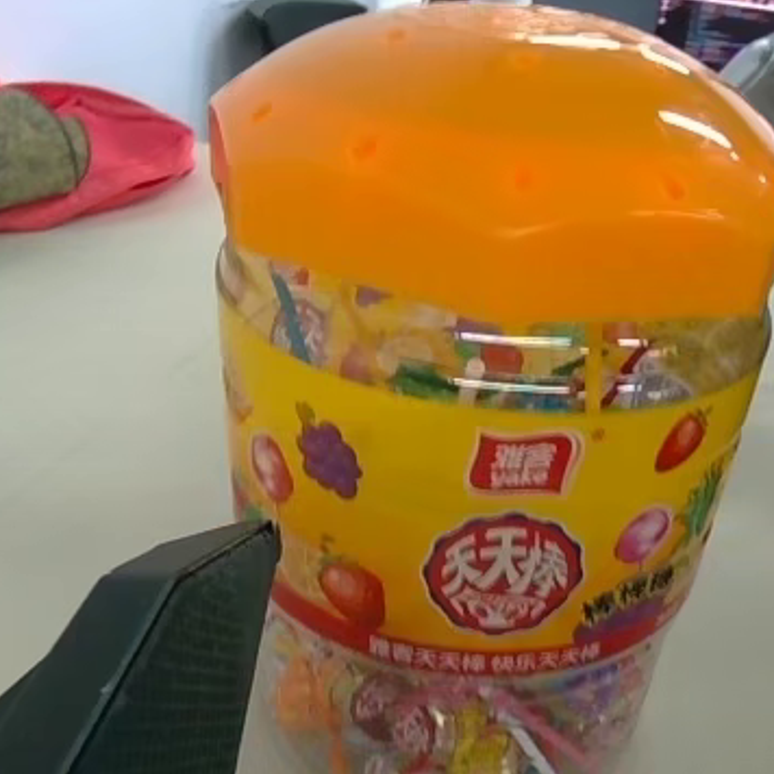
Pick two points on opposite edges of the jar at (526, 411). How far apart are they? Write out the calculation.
Actual size: about 10.8 cm
Edge pixels: (230, 426), (751, 400)
Size in pixels = sqrt((751 - 230)^2 + (426 - 400)^2) = 522 px
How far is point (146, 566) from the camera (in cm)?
7.8
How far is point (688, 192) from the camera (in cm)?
14.4
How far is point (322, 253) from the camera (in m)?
0.148
